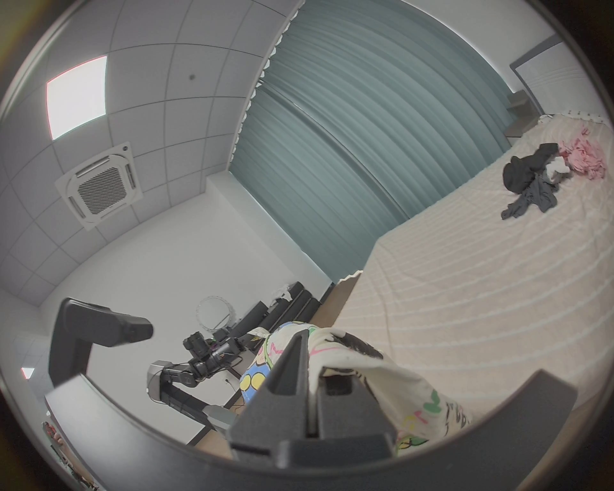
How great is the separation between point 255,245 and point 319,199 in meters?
1.313

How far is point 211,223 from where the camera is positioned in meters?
2.597

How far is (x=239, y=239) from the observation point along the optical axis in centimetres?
270.7

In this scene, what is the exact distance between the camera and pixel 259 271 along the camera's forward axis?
2642mm

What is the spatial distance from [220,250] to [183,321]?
1196 millimetres

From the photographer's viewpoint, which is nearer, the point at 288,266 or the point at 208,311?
the point at 208,311

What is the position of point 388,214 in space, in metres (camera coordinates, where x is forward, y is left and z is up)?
(1.727, -0.922, 0.340)

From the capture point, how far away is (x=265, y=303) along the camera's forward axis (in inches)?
97.08

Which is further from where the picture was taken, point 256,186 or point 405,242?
point 256,186

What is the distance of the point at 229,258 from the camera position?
249.4 centimetres

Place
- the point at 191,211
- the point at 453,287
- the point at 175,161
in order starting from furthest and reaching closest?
the point at 191,211 > the point at 175,161 > the point at 453,287

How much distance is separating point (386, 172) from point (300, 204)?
1254 mm

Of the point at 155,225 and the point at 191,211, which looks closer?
the point at 155,225

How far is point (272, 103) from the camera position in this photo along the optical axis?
1698 millimetres

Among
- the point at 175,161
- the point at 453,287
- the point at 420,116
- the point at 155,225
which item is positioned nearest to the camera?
the point at 453,287

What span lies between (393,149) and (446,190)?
65.6cm

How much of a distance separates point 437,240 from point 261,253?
245.0 centimetres

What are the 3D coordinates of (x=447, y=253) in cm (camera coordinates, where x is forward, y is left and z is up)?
(65.9, -68.8, -3.8)

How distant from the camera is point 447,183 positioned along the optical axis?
3.991 feet

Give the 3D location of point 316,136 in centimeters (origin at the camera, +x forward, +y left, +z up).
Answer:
(169.1, -11.3, 125.1)

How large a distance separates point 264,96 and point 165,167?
1.645 meters

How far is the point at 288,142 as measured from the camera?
6.286ft

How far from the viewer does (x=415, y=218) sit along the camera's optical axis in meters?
1.302
